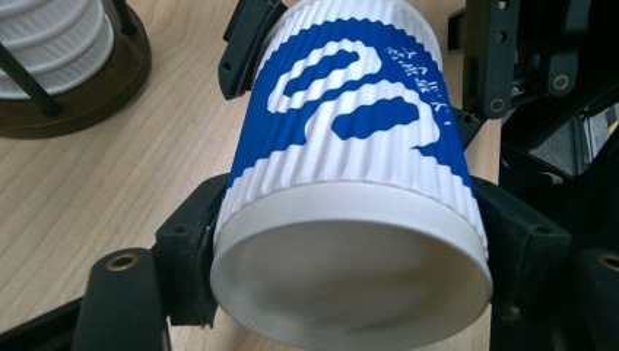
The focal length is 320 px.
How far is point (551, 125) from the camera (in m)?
0.425
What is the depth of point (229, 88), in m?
0.114
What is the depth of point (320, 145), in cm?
5.8
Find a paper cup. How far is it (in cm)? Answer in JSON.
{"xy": [349, 271], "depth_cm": 6.5}
